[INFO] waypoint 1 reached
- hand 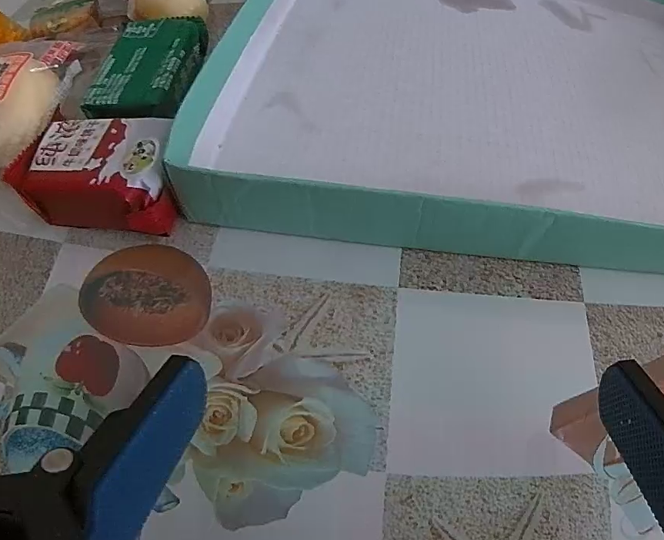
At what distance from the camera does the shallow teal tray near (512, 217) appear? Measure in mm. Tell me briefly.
Roughly 144 mm.
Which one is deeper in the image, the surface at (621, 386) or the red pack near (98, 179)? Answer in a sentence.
I'd go with the red pack near (98, 179).
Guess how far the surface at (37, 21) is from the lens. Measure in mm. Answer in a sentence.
I'd estimate 231 mm.
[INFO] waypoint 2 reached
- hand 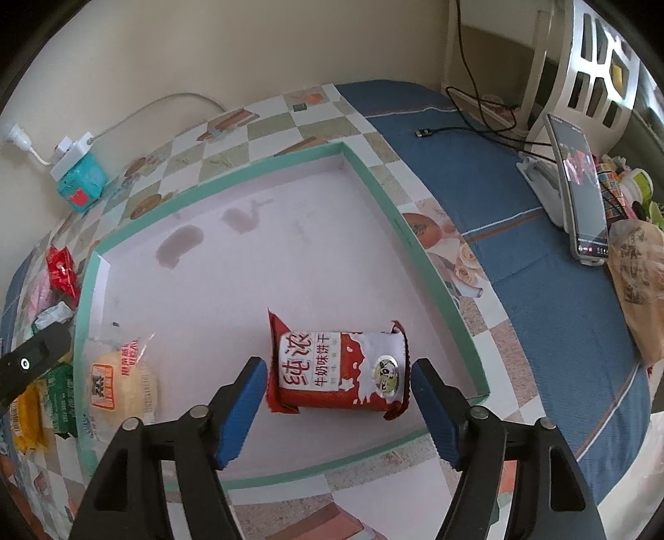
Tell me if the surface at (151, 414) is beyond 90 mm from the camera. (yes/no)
Yes
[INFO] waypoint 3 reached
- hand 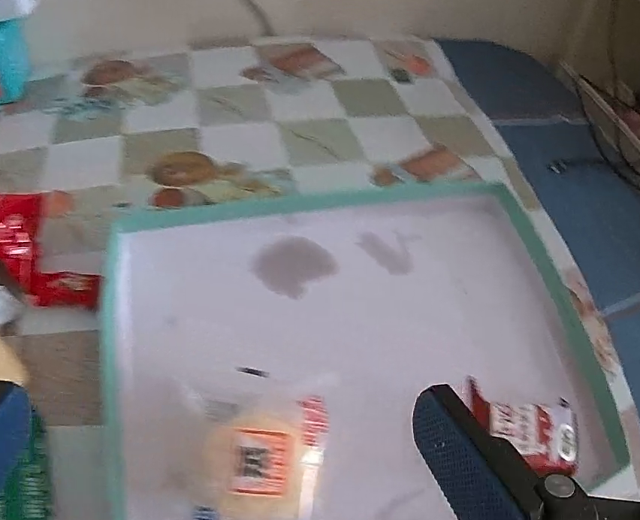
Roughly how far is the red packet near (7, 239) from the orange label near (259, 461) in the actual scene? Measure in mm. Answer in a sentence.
It's about 202 mm.
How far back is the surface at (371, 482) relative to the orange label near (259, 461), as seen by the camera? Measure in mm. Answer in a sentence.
It's 44 mm deeper.
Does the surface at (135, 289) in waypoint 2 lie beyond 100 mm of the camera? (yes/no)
Yes
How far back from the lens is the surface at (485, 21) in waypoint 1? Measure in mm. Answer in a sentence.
It's about 242 mm away.
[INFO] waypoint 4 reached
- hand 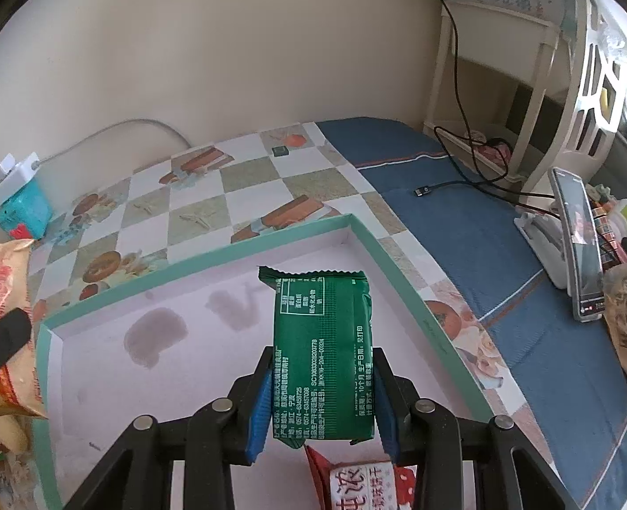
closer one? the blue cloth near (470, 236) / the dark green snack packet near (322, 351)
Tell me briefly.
The dark green snack packet, I think.
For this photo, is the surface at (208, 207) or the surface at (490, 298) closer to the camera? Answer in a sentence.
The surface at (490, 298) is in front.
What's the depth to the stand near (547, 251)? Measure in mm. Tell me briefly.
Around 230 mm.
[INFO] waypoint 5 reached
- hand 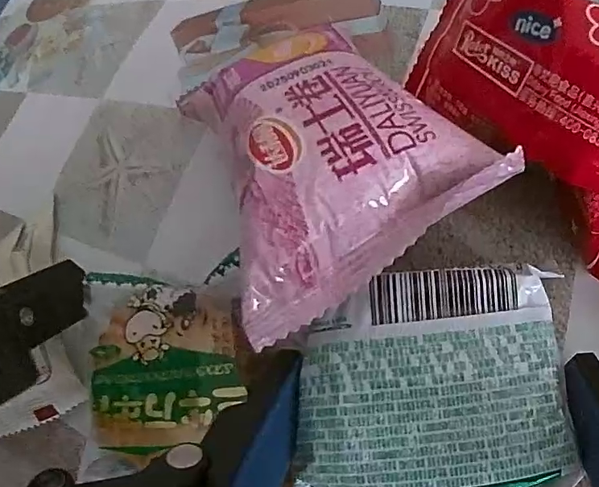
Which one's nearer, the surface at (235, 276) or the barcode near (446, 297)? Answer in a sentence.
That's the barcode near (446, 297).
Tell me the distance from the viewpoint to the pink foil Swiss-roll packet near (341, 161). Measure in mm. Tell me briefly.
Roughly 99 mm from the viewpoint.
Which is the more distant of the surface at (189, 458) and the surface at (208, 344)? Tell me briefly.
The surface at (208, 344).
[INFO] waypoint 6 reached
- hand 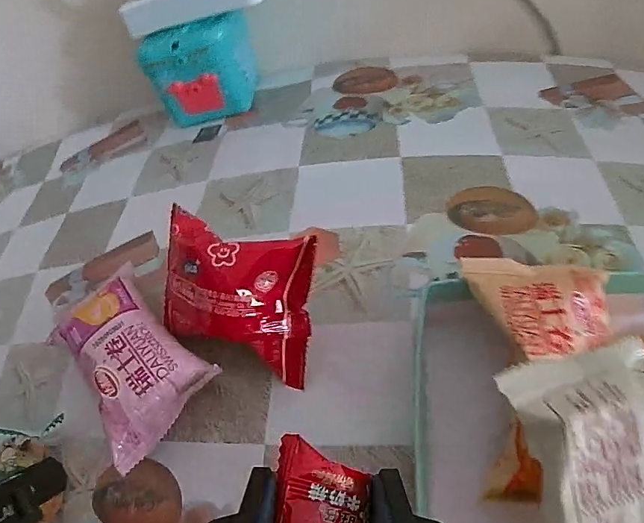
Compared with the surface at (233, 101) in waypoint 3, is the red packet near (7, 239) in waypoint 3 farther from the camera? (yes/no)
No
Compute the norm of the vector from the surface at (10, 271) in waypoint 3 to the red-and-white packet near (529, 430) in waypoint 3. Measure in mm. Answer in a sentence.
It's about 333 mm.
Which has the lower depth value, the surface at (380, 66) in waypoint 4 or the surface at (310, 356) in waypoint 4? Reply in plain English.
The surface at (310, 356) in waypoint 4, by the look of it.
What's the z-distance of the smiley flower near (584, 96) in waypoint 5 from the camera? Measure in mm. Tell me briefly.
Estimated at 87 mm.
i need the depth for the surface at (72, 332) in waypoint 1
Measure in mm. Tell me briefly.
Close to 152 mm.
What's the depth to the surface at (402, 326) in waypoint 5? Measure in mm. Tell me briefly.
105 mm, roughly.
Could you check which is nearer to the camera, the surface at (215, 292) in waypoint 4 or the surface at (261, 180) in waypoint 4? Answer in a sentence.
Pretty sure it's the surface at (215, 292) in waypoint 4.
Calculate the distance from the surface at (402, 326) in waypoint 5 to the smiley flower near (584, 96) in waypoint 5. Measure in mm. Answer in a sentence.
I'd say 63 mm.
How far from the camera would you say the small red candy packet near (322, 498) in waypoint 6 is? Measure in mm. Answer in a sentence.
The camera is 105 mm from the small red candy packet near (322, 498) in waypoint 6.
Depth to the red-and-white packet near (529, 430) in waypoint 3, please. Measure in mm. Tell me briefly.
Somewhere near 234 mm.
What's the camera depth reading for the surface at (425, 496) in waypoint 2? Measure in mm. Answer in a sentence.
Its depth is about 111 mm.
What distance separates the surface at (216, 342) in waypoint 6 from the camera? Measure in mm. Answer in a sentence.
It's about 230 mm away.
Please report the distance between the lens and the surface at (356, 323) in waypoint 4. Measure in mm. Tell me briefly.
Depth: 108 mm.
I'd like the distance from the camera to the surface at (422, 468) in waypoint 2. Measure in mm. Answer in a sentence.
That's 119 mm.
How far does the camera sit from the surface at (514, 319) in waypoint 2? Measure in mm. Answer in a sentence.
It's about 155 mm away.
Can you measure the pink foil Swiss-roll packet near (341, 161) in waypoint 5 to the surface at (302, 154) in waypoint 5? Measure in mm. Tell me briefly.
Around 9 mm.
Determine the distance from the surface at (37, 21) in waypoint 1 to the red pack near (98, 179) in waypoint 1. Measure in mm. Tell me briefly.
Close to 181 mm.
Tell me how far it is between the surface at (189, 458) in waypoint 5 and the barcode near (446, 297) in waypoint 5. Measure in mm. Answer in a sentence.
I'd say 64 mm.
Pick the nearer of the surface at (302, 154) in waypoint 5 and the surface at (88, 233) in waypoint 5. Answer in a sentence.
The surface at (302, 154) in waypoint 5 is the nearer one.
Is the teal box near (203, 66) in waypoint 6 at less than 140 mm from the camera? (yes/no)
No
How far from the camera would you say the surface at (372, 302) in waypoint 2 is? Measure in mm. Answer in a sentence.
The depth is 166 mm.
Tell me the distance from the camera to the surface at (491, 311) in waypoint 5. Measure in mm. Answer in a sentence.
It's roughly 102 mm from the lens.
